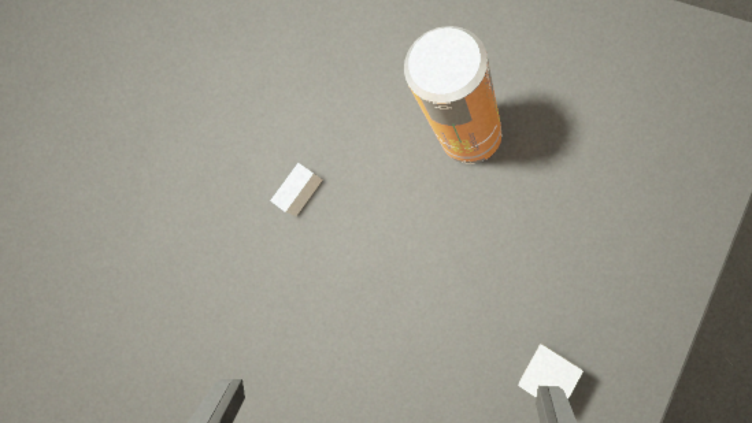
Operator: How far should the hand move laterally to line up with the block @ (296, 190)?
Robot: left 11.4 centimetres
Operator: Shift needed to aim at the can, excluding any forward motion?
Robot: right 1.9 centimetres and up 2.8 centimetres
Operator: How far is the block @ (549, 371) from my fingertips?
Robot: 26.5 centimetres
Operator: How big is the gap between the gripper tips and the surface at (270, 147)?
Robot: 39.8 centimetres
Operator: Question for the scene: gripper goes 65 centimetres ahead in its facing direction — is the block @ (296, 190) still beyond it?
Robot: nope
